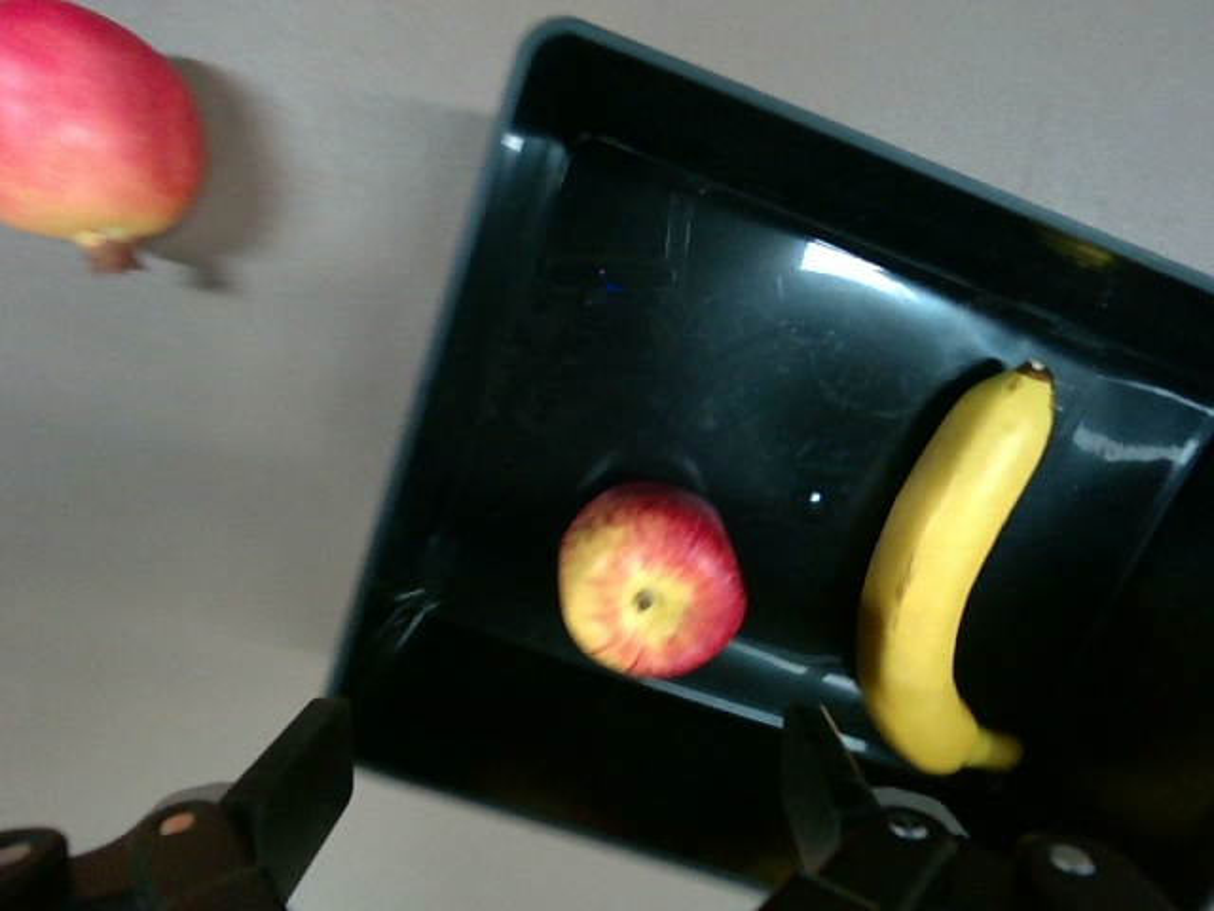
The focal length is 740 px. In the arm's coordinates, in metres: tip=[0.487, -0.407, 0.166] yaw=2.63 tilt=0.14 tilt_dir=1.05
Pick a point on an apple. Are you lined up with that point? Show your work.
Apple: at (651, 589)
Where the gripper would land: (584, 572)
Offset right in the picture ≈ 0.024 m
Offset up in the picture ≈ -0.005 m
Picture right, in the arm's axes = (cos(yaw), sin(yaw)) = (cos(2.63), sin(2.63)) = (-0.872, 0.490)
Picture up, in the arm's axes = (-sin(yaw), cos(yaw)) = (-0.490, -0.872)
Move = offset right × picture right + offset up × picture up = 0.024 × (-0.872, 0.490) + (-0.005) × (-0.490, -0.872) = (-0.018, 0.016) m
New position = tip + move = (0.487, -0.407) + (-0.018, 0.016) = (0.469, -0.391) m
Distance to move = √((-0.018)² + 0.016²) = 0.024 m
Lined up (within 0.02 m)? 0.024 ≥ 0.02, so no
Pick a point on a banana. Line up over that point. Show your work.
Banana: at (968, 483)
Where the gripper would land: (584, 572)
Offset right in the picture ≈ 0.148 m
Offset up in the picture ≈ 0.024 m
Picture right, in the arm's axes = (cos(yaw), sin(yaw)) = (cos(2.63), sin(2.63)) = (-0.872, 0.490)
Picture up, in the arm's axes = (-sin(yaw), cos(yaw)) = (-0.490, -0.872)
Move = offset right × picture right + offset up × picture up = 0.148 × (-0.872, 0.490) + 0.024 × (-0.490, -0.872) = (-0.141, 0.052) m
New position = tip + move = (0.487, -0.407) + (-0.141, 0.052) = (0.346, -0.355) m
Distance to move = √((-0.141)² + 0.052²) = 0.150 m
Lined up to begin with (within 0.02 m)? 0.150 ≥ 0.02, so no
